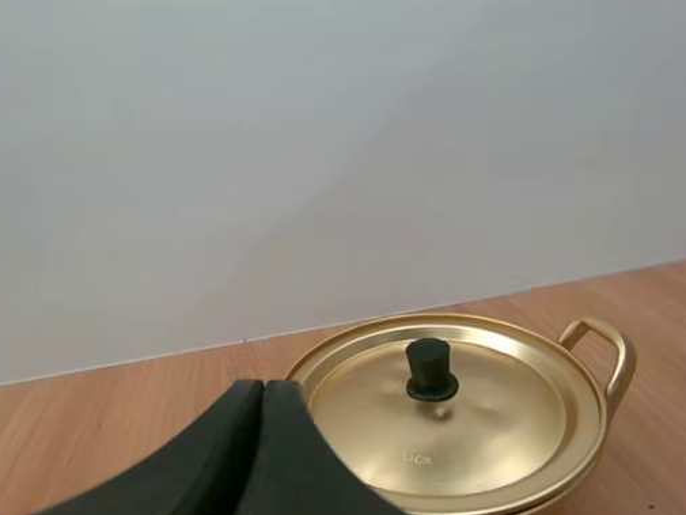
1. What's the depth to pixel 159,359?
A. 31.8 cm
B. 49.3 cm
B.
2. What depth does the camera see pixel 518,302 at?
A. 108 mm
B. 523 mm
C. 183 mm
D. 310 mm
B.
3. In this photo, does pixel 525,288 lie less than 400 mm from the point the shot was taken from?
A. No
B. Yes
A.
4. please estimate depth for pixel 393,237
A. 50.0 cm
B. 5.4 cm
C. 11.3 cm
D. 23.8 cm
A.
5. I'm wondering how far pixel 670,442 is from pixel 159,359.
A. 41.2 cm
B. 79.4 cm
A.
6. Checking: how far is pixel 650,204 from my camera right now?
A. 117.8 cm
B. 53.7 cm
B.
